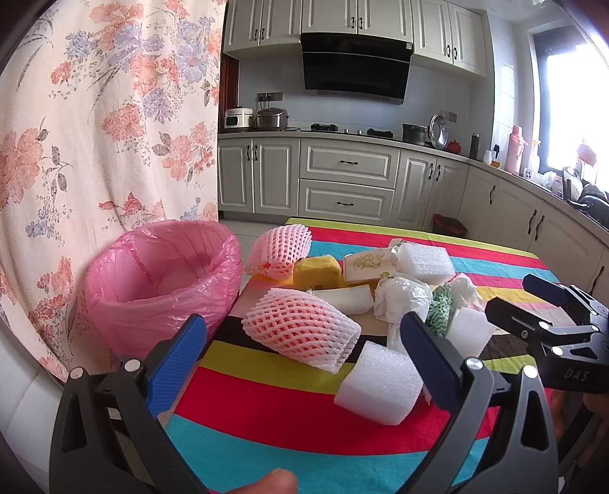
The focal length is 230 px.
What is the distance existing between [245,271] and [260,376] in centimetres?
18.1

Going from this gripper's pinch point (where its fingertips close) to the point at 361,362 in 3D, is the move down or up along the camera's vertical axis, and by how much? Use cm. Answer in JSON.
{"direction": "down", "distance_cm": 6.1}

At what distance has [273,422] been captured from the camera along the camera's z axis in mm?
178

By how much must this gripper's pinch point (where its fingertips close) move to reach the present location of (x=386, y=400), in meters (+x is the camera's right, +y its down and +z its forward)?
(0.068, 0.087, 0.023)

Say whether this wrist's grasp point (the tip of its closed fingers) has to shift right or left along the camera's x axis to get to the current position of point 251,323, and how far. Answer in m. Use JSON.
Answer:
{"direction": "left", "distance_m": 0.054}

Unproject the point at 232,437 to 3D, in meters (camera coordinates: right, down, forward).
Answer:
(-0.065, 0.174, 0.159)

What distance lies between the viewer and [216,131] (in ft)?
1.932

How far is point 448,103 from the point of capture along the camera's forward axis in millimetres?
1586

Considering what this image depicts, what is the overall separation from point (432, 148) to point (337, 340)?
183.9cm

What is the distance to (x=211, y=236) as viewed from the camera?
0.381 m

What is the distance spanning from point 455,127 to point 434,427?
2.430m

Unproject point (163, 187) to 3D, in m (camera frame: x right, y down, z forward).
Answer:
(-0.308, -0.139, 0.442)

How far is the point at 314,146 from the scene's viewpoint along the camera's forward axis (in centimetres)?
161.8

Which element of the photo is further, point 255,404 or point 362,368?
point 255,404

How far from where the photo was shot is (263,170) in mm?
1779

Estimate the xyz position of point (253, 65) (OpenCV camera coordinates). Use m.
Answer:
(-0.499, -1.865, 1.783)

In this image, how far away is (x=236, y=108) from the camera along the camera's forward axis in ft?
5.537

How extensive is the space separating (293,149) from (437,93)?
4.973ft

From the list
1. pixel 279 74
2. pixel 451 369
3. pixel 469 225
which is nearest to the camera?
pixel 451 369

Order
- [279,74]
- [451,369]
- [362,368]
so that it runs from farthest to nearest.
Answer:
[279,74], [362,368], [451,369]

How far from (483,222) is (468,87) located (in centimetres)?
146.2

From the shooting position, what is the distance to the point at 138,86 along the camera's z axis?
0.857 feet

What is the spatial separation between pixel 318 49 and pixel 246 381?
84.95 inches

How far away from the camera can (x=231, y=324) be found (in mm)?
288

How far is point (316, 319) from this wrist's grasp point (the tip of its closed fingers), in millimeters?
106

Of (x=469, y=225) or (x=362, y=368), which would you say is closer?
(x=362, y=368)

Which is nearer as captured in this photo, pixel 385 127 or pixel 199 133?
pixel 199 133
